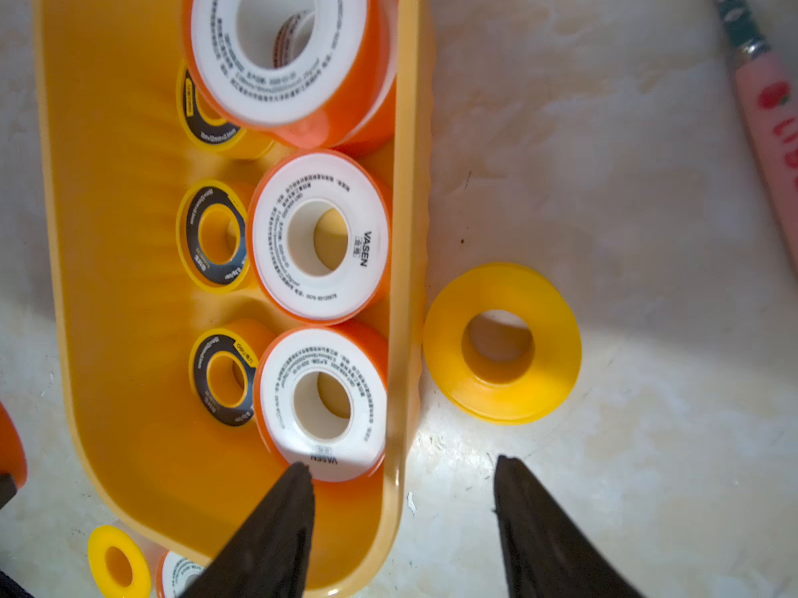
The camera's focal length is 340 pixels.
Question: To push the orange-rimmed white spool seen at (307, 101) away from the yellow spool seen at (514, 392), which side of the orange-rimmed white spool seen at (307, 101) does my hand go on, right or left, from the camera's view?
Answer: right

Question: Which way, left or right, should the view swing so the shot moves off the yellow spool seen at (514, 392) and onto the orange-rimmed white spool seen at (307, 101)?
Answer: left

